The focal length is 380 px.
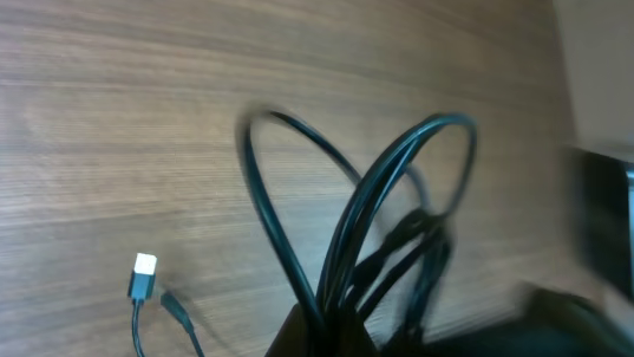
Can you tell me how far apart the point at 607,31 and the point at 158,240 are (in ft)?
2.862

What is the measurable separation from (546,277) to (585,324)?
607 millimetres

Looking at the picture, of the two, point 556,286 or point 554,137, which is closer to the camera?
point 556,286

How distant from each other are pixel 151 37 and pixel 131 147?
0.103 metres

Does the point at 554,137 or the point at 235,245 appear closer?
the point at 235,245

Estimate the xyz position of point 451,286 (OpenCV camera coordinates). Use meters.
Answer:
(0.182, 0.146, 0.507)

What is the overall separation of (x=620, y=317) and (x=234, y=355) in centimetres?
75.2

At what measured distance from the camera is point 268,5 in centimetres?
42.0

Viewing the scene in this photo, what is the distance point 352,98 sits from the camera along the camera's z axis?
1.519 ft

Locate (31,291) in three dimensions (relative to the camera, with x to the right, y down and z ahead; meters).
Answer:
(-0.205, 0.081, 0.275)

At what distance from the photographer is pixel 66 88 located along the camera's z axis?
30.6cm

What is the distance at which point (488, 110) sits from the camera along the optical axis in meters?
0.613

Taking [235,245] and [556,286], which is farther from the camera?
[556,286]

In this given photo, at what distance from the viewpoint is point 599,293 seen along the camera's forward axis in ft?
2.399

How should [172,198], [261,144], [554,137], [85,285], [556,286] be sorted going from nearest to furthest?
1. [85,285]
2. [172,198]
3. [261,144]
4. [556,286]
5. [554,137]

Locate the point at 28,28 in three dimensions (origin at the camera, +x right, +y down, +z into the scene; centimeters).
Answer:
(-22.1, -11.5, 30.0)

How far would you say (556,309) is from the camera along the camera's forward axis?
130 millimetres

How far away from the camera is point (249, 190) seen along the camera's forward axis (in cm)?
37.4

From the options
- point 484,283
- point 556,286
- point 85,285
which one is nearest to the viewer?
point 85,285

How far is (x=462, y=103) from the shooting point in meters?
0.579

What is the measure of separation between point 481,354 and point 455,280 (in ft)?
1.421

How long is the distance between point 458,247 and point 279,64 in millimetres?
342

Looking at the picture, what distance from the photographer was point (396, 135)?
49.3cm
